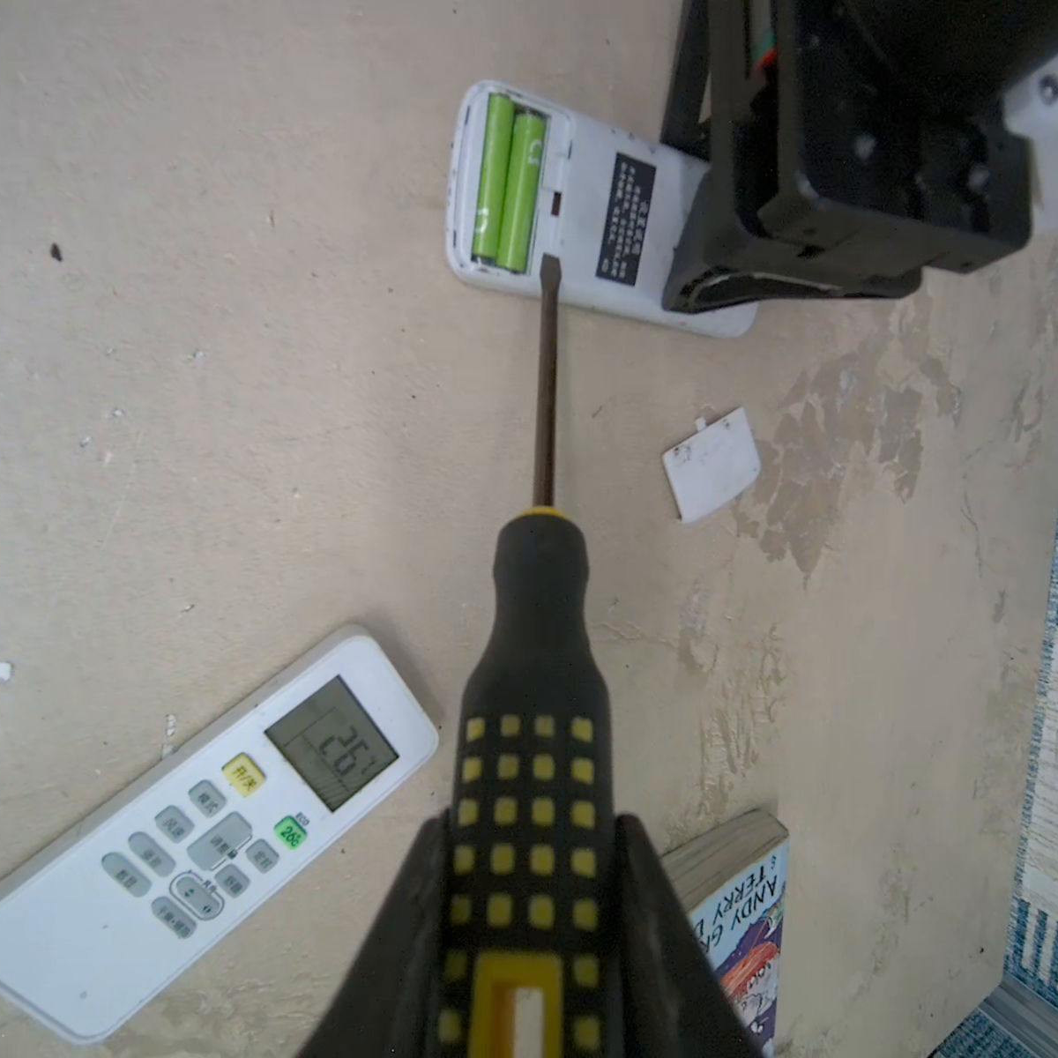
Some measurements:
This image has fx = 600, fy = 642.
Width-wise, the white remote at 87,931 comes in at 5.4 cm.
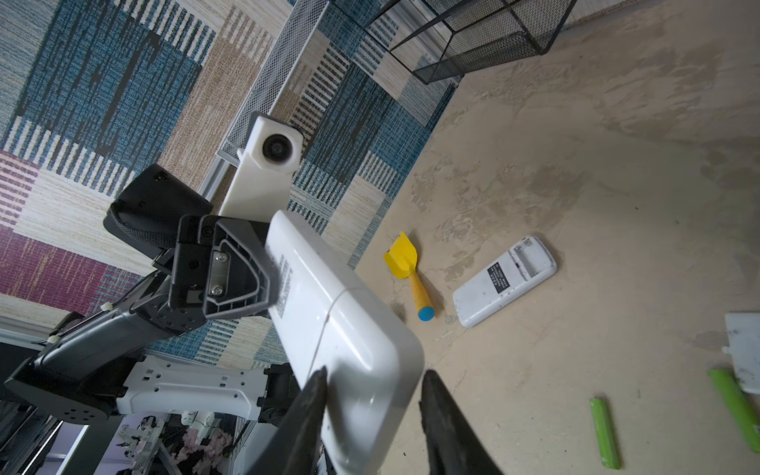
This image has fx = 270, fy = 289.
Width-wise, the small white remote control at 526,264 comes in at 4.9 cm.
